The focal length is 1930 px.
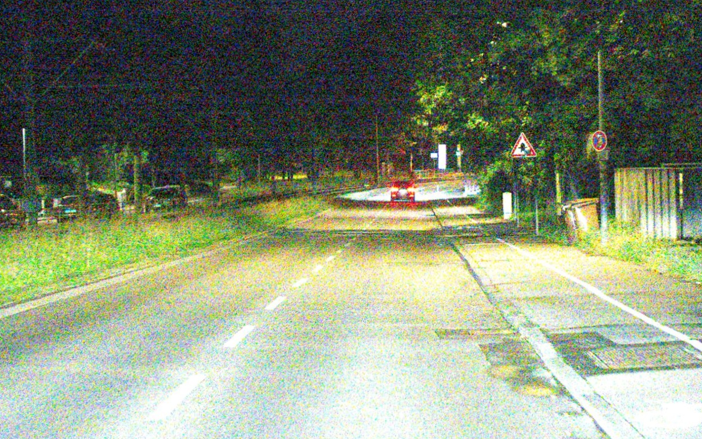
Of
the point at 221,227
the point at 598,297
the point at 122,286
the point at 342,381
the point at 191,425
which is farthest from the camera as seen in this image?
the point at 221,227

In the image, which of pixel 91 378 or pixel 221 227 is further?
pixel 221 227

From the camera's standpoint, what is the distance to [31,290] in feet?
83.6

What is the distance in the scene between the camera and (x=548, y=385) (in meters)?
15.4

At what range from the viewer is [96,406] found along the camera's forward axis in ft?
44.6

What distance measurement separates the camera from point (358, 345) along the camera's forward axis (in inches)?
741

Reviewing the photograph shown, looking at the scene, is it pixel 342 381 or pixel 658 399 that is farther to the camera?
pixel 342 381

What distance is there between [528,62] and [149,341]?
36.3 meters

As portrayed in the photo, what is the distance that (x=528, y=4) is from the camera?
5249 cm

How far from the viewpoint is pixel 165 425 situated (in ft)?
41.1

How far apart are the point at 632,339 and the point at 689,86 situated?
37.8m

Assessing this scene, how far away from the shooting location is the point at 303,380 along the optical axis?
15.7 metres

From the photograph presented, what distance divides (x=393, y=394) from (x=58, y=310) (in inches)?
383

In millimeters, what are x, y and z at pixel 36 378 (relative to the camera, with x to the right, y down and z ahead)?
(-2511, 1264, 15469)

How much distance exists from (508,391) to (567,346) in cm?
309

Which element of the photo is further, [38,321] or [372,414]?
[38,321]

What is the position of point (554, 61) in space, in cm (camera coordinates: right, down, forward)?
(527, -407, 4996)

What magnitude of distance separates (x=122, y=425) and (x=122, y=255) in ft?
75.4

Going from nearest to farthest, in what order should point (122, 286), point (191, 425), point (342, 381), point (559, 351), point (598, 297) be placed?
point (191, 425)
point (342, 381)
point (559, 351)
point (598, 297)
point (122, 286)

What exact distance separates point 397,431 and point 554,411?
65.4 inches

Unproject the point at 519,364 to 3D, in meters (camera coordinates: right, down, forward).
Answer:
(1.50, 1.28, 17.17)

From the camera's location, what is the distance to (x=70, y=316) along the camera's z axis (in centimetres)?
2262

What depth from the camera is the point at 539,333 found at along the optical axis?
20354 millimetres
